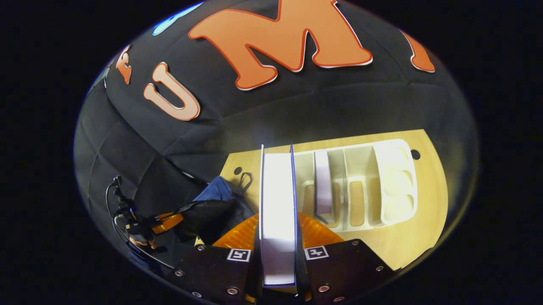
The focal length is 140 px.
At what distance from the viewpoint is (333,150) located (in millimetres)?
336

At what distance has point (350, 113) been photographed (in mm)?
371

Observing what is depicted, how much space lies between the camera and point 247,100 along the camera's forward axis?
14.85 inches

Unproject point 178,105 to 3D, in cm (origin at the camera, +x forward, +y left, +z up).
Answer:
(39.4, 36.2, 22.4)

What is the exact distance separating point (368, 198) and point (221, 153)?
815 millimetres

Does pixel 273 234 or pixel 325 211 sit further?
pixel 325 211

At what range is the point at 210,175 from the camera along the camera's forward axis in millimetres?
927

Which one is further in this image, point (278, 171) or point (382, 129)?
point (382, 129)

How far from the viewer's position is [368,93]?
273 millimetres

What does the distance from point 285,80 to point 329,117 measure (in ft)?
0.687

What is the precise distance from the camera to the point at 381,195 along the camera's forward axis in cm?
22.8

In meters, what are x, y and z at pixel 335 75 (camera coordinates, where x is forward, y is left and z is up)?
(0.249, -0.155, 0.227)

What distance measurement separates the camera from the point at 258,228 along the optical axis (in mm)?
103

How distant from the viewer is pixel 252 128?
1.736 ft

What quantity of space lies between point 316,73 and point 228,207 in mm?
550

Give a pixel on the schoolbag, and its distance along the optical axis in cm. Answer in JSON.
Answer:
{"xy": [214, 190], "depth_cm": 54.9}

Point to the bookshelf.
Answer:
(395, 182)

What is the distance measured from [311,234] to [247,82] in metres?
0.379

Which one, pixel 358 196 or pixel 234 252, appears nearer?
pixel 234 252
